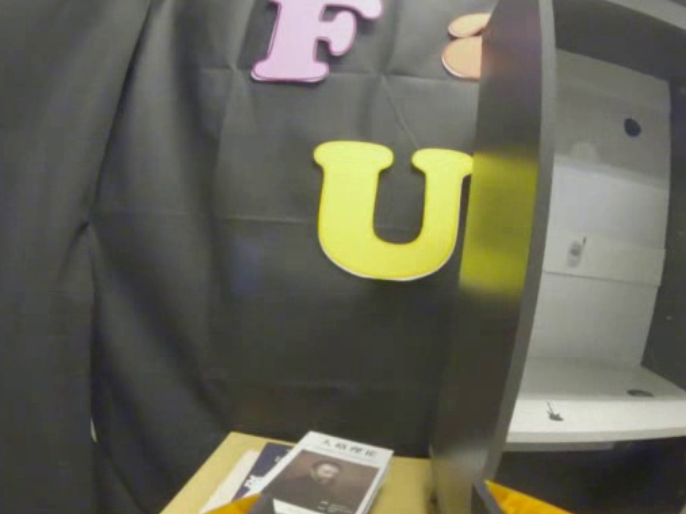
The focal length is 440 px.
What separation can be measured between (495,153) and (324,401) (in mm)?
688

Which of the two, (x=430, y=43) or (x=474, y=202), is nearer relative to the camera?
(x=474, y=202)

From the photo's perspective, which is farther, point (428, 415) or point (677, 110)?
point (428, 415)

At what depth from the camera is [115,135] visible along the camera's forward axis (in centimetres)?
94.0

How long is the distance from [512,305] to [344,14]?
96.4 centimetres

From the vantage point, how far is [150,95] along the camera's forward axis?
3.123 ft

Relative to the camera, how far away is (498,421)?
15.48 inches

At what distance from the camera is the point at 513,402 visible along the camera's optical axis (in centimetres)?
39.1

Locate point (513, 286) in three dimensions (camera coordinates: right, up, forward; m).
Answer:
(0.177, -0.033, 0.425)

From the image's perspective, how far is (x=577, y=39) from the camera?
0.578 meters

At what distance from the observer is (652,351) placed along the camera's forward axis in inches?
24.96

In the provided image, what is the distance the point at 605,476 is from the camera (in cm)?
55.7

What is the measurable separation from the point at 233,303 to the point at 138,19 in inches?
37.44

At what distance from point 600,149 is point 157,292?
0.988 meters

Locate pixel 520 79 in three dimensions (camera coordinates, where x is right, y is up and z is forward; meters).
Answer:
(0.209, 0.250, 0.454)

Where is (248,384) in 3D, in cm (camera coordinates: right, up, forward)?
(-21.9, -32.6, 92.6)

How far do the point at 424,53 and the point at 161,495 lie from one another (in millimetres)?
1498

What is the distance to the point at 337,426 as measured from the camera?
36.16 inches

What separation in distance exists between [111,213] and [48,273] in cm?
23.3

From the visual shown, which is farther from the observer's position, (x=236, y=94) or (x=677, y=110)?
(x=236, y=94)

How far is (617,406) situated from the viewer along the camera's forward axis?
18.20 inches
